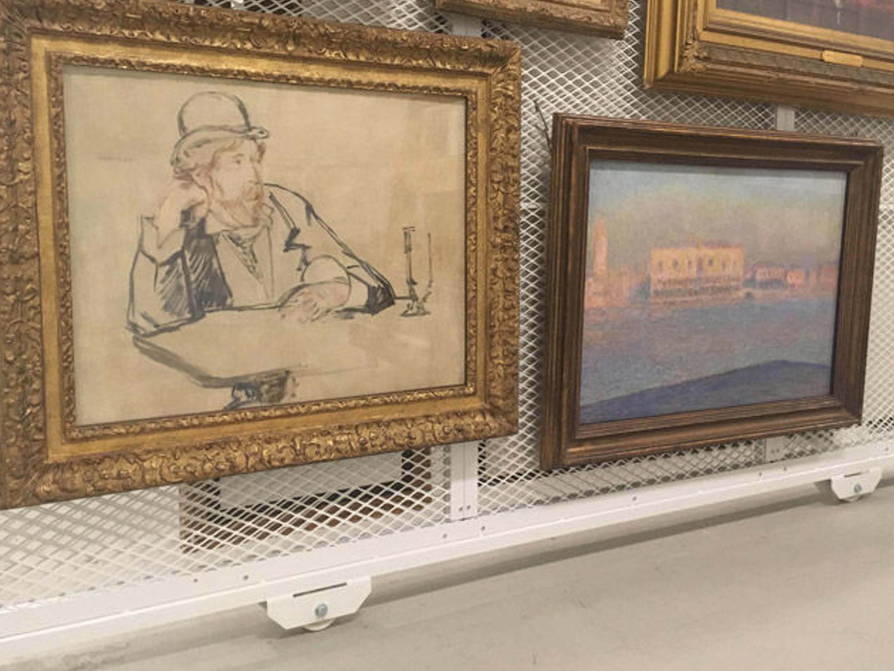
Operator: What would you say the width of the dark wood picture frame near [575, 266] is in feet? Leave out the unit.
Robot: 3.8
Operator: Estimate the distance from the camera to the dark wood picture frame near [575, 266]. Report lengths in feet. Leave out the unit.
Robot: 7.2
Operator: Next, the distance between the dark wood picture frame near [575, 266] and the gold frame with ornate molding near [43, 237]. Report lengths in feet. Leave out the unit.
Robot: 3.9
